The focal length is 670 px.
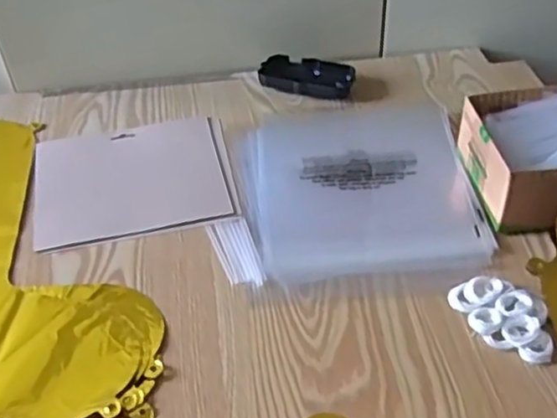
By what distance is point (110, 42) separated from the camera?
82.3 centimetres

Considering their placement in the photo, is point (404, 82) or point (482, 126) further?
point (404, 82)

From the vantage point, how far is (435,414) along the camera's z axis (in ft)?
1.62

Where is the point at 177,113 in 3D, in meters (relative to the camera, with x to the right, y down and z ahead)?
(-0.120, -0.113, 0.790)

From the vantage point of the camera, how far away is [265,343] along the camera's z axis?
21.41 inches

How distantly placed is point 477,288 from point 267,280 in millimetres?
177

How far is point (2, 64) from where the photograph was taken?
805 millimetres

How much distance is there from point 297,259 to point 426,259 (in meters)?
0.11

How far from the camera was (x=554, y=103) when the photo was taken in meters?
0.65

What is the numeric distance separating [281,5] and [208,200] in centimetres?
30.7

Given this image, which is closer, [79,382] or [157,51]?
[79,382]

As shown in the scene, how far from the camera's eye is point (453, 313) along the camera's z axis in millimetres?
558

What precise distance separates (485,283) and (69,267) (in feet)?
1.21

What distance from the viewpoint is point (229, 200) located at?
66.9 cm

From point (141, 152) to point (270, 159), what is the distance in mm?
143

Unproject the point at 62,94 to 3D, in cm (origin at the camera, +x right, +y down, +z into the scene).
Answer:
(-27.0, -14.3, 82.7)

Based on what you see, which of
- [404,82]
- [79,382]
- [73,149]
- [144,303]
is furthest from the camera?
[404,82]

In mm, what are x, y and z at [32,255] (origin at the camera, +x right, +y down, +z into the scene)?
(-232, 44, 622)

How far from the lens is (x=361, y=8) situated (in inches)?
33.00

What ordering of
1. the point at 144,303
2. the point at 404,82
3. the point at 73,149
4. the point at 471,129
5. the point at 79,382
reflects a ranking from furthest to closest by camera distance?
the point at 404,82 → the point at 73,149 → the point at 471,129 → the point at 144,303 → the point at 79,382

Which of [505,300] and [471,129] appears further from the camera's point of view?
[471,129]

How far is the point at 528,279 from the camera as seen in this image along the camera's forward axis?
581 mm

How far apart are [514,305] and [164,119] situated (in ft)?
1.43
